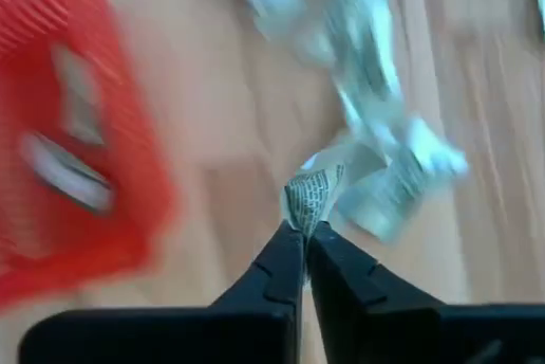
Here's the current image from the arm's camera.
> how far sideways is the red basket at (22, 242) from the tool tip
Best guess: 155 millimetres to the left.
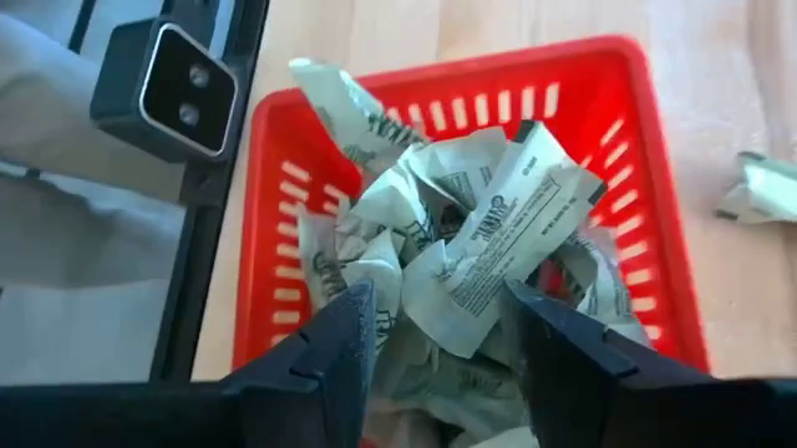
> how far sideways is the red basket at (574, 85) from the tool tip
Best guess: 38 millimetres to the right.
